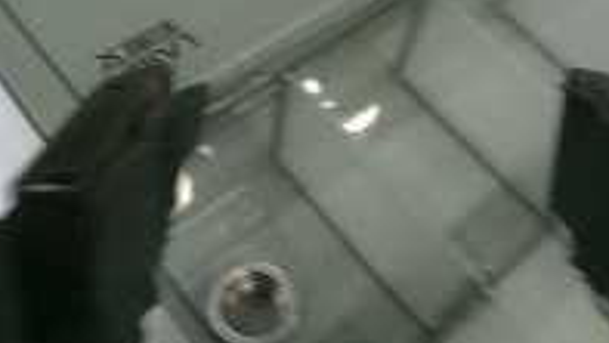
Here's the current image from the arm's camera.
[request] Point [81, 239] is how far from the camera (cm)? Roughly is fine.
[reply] 7 centimetres.
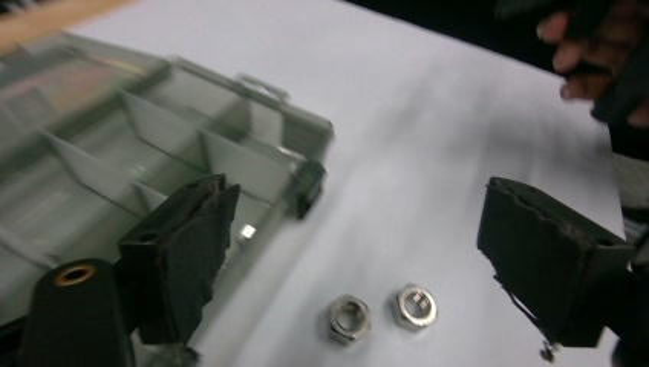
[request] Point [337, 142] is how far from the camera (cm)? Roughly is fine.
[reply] 26 centimetres.
